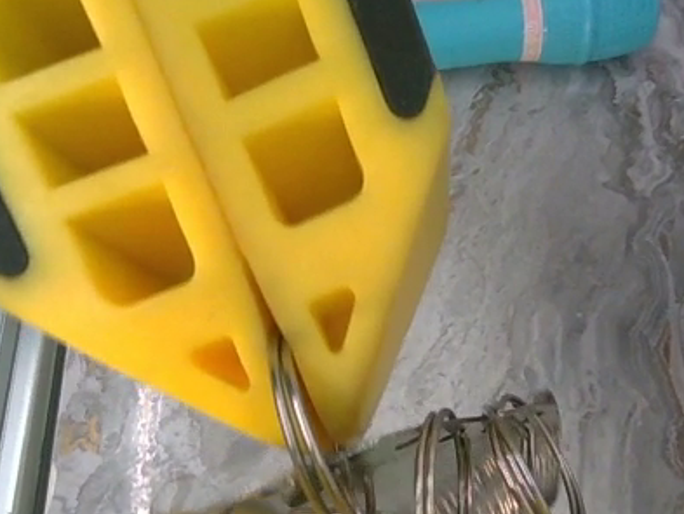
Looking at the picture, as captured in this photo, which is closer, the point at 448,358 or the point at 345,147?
the point at 345,147

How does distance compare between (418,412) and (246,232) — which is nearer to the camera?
(246,232)

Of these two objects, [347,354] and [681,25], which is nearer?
[347,354]

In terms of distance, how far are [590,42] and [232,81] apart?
312mm

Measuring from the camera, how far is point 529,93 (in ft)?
1.176

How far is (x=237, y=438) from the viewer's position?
0.277 metres

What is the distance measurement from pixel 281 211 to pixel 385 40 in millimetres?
21

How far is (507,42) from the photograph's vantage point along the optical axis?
0.344 m

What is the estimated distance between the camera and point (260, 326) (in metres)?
0.071

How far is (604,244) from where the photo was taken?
30.9 cm

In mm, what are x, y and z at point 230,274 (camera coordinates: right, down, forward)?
(-11, 2, 70)

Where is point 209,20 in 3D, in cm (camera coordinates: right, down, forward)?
(-1.3, -2.3, 6.9)

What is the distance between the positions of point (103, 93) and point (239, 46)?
0.046 feet

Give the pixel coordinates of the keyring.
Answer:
[310, 471]

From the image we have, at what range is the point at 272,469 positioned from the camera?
0.269m

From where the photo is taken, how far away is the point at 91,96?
7.0 cm

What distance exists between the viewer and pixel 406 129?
69mm

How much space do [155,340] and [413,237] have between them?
1.11 inches
